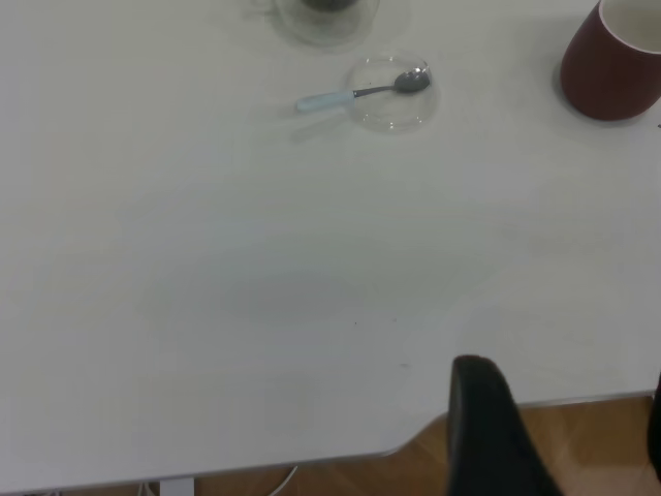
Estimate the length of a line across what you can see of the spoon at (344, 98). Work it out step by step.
True span ≈ 12.6 cm
Edge pixels: (298, 111), (428, 77)
Span in pixels = √((428 - 298)² + (111 - 77)²) = 134 px
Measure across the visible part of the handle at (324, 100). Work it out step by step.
True span ≈ 5.3 cm
Edge pixels: (296, 106), (353, 95)
Span in pixels = √((353 - 296)² + (106 - 95)²) = 58 px
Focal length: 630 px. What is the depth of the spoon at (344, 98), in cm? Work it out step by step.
Depth = focal length · true span / span in pixels = 630 · 12.6 / 134 = 59.2 cm
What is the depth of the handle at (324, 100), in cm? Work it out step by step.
Depth = focal length · true span / span in pixels = 630 · 5.3 / 58 = 57.6 cm
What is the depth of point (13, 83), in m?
0.565
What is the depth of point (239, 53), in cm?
59.5
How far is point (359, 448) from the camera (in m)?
0.453
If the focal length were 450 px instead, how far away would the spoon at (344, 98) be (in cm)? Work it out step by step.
Depth = focal length · true span / span in pixels = 450 · 12.6 / 134 = 42.3 cm
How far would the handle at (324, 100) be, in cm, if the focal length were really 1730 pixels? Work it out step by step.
Depth = focal length · true span / span in pixels = 1730 · 5.3 / 58 = 158.1 cm
